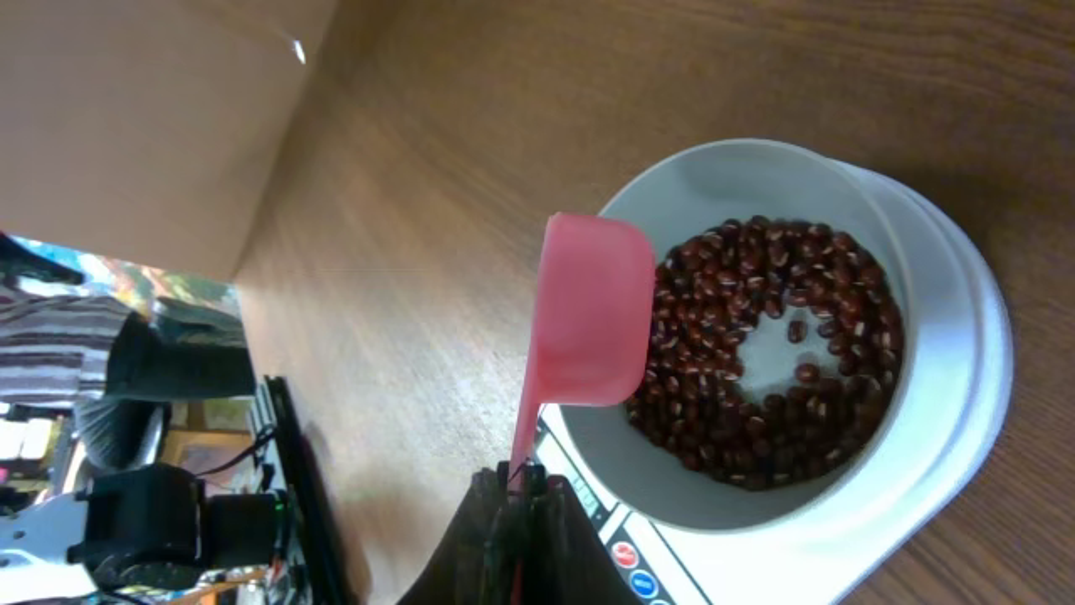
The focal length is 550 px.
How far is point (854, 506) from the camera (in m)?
0.169
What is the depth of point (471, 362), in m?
0.389
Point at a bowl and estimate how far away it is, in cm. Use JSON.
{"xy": [729, 178], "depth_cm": 18.7}
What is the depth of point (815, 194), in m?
0.172
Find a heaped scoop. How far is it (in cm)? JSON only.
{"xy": [595, 271], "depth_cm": 11.2}
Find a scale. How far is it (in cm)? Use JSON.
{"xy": [684, 568], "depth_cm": 22.0}
